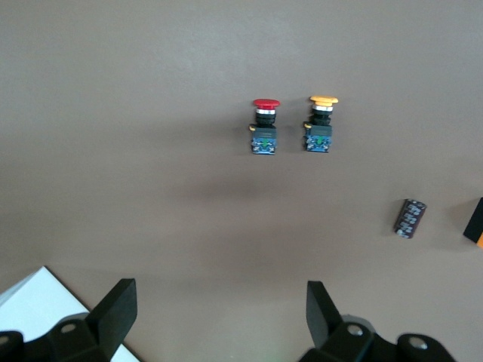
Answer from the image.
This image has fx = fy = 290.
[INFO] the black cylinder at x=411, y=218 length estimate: 7 cm
